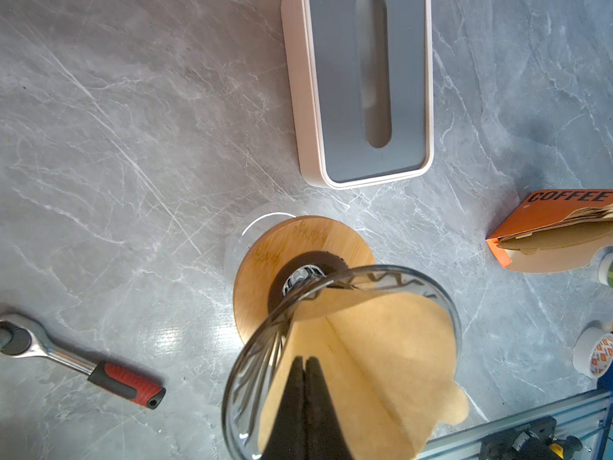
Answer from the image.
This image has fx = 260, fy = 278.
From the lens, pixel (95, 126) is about 0.214 m away.
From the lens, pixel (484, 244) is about 0.390 m away.
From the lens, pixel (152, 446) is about 0.276 m away.
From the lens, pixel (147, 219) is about 0.238 m away.
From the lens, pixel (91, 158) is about 0.217 m away.
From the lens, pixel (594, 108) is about 0.423 m away.
